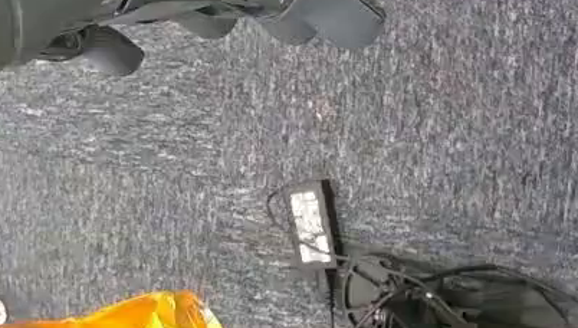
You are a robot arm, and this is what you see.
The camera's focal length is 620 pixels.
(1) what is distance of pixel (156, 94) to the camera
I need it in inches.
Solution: roughly 34.9 inches
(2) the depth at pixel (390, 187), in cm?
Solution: roughly 74.5 centimetres
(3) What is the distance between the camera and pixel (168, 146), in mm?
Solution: roughly 883 millimetres
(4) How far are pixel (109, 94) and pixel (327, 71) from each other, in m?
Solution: roughly 0.357 metres
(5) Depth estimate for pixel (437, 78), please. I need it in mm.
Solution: roughly 711 millimetres
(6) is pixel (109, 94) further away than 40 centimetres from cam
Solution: yep
